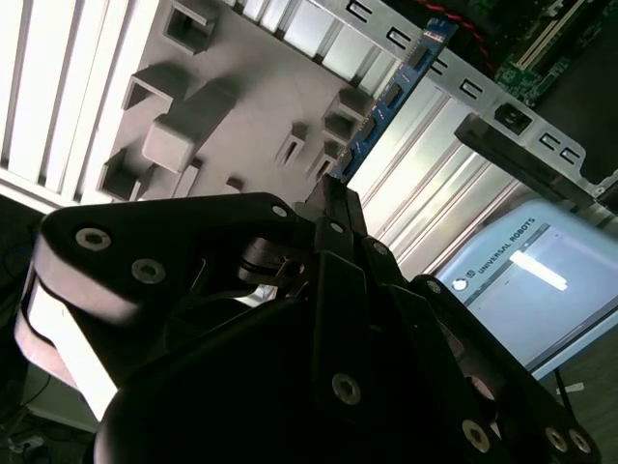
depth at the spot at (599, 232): 39.5 cm
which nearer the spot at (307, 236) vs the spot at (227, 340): the spot at (227, 340)
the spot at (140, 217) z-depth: 8.4 cm
